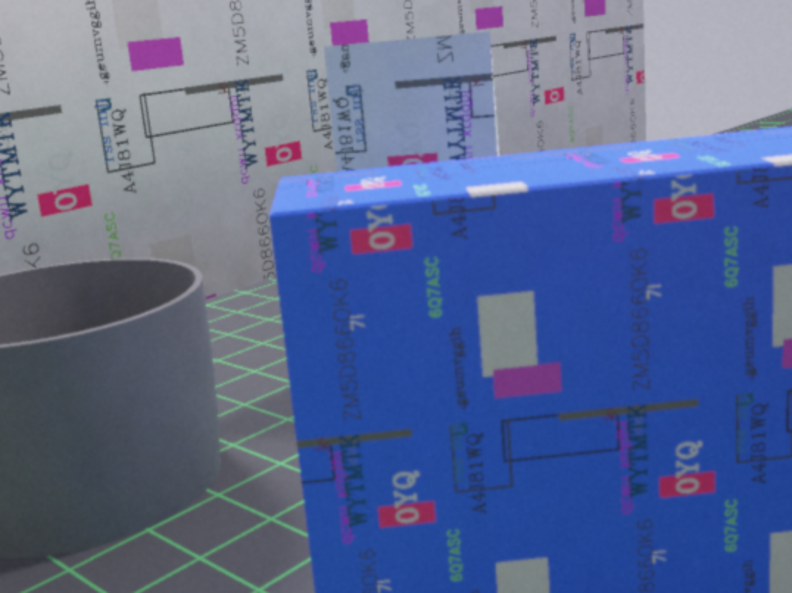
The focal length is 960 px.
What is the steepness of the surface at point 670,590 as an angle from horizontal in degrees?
90
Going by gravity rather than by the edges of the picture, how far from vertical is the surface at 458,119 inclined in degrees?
0
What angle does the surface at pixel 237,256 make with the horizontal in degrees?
90
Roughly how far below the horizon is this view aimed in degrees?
16
